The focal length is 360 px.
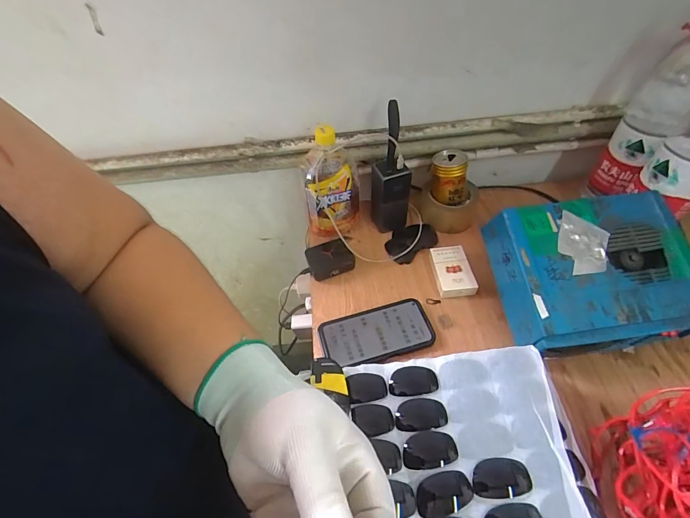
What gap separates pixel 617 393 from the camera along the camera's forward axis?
47.7cm

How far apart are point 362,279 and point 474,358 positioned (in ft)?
0.777

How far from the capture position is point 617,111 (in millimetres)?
640

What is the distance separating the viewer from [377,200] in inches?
25.01

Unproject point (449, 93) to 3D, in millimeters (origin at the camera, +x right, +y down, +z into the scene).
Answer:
(182, -288, 621)

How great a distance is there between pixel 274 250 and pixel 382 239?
309 millimetres

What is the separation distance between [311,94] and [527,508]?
613mm

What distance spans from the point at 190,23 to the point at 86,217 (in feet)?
1.193

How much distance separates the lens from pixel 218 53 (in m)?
0.521

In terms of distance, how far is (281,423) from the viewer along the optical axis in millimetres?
201

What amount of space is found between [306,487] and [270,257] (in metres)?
0.719

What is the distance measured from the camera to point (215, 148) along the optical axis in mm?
600

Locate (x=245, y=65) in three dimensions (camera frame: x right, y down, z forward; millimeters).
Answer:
(-150, -291, 536)

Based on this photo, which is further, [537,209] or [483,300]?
[483,300]

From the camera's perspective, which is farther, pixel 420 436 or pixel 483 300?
pixel 483 300

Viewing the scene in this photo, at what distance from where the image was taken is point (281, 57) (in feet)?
1.682

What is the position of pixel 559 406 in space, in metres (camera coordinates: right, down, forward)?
(0.236, 0.162, 0.391)

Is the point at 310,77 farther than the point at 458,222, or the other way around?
the point at 458,222

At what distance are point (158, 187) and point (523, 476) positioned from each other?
0.684 metres

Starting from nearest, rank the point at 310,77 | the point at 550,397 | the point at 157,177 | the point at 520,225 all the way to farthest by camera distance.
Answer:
the point at 550,397, the point at 520,225, the point at 310,77, the point at 157,177

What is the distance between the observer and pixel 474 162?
69.5 cm

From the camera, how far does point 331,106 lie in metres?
0.614

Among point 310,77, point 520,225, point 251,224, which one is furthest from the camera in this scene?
point 251,224
